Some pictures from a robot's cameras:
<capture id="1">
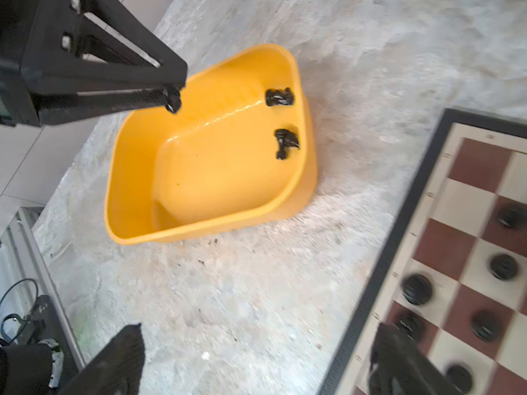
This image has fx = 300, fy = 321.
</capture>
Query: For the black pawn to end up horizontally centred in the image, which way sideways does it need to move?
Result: left
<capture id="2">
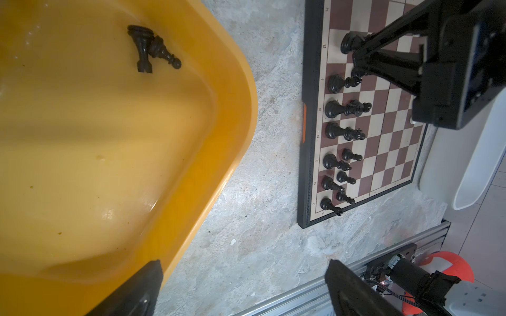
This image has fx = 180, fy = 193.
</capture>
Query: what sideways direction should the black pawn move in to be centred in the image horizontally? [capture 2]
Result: left
